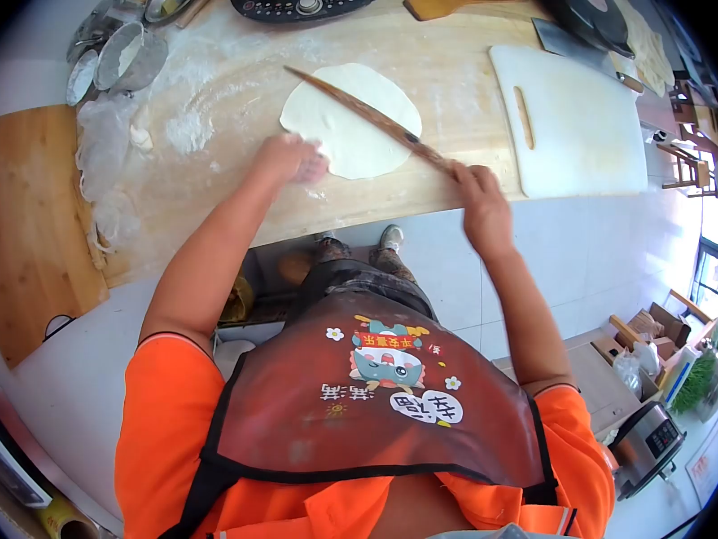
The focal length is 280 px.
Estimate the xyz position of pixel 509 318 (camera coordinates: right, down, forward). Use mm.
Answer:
(222, 69, 357)

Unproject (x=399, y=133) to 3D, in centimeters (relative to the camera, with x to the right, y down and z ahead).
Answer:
(6.3, -20.9, 38.4)

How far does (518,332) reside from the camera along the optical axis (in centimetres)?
34.3

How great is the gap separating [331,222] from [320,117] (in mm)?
179

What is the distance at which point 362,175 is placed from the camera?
422mm

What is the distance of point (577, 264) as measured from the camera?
46.96 inches

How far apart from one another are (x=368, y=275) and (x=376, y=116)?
27.9 centimetres

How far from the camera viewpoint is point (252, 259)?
51.04 inches

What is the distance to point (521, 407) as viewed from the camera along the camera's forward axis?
0.206 metres

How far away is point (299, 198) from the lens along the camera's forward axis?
439mm

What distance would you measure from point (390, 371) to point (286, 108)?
41.8 cm

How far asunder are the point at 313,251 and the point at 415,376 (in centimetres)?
91.9

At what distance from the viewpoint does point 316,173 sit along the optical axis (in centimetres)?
41.2

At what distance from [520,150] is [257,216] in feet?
1.457

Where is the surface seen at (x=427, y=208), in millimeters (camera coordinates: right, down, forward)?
(118, -104, 453)

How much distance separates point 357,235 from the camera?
1.199 metres

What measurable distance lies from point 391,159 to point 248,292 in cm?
94.3

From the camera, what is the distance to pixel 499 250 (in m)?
0.351
